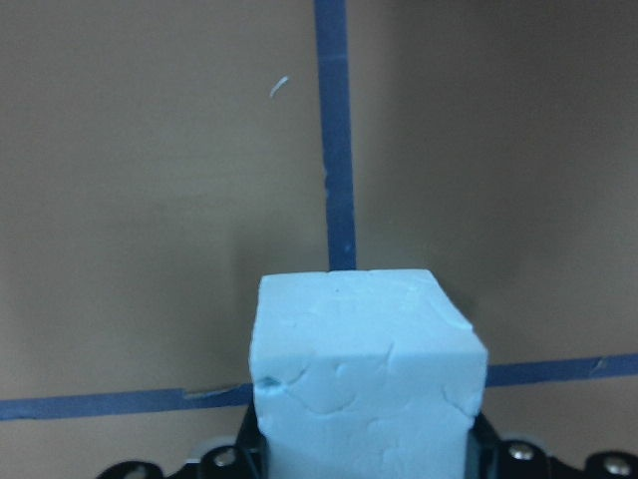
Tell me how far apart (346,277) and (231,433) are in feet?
0.29

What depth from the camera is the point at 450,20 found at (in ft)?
0.50

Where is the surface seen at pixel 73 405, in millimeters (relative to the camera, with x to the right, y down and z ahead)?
(-102, 67, 189)

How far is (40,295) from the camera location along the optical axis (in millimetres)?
175

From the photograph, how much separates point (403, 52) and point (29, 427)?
208mm

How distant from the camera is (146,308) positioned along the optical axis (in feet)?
0.58

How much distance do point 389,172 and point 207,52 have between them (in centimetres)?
7.3

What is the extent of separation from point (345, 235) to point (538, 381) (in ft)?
0.34

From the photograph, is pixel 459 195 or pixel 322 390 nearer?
pixel 322 390

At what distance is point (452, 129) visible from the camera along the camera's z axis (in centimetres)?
16.2

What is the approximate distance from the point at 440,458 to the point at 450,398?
1.9 centimetres

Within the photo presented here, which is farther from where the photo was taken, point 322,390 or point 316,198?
point 316,198

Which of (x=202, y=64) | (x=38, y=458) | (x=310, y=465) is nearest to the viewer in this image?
(x=310, y=465)

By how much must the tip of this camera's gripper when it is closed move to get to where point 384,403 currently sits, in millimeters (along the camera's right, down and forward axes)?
(5, -13, -34)

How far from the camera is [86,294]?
0.17 m

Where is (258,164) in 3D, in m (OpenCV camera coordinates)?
(-0.022, -0.027, 0.163)

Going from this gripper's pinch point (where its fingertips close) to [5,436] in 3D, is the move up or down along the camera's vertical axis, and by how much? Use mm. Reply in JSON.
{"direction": "down", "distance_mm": 24}

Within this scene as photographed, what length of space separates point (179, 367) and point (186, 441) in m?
0.04

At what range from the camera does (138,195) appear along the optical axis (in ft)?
0.54

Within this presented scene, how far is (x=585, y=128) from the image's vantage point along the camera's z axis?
16.4 centimetres

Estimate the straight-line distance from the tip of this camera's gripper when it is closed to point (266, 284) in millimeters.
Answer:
53

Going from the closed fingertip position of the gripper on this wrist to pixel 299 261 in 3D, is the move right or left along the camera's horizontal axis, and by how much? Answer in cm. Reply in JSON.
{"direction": "left", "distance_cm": 2.1}

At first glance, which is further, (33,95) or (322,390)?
(33,95)

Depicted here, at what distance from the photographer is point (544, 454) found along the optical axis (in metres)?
0.11

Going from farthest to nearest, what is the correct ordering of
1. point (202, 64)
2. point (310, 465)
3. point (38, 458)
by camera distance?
1. point (38, 458)
2. point (202, 64)
3. point (310, 465)

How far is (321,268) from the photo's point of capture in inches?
6.92

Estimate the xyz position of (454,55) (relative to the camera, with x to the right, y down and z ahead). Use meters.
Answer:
(0.044, -0.062, 0.155)
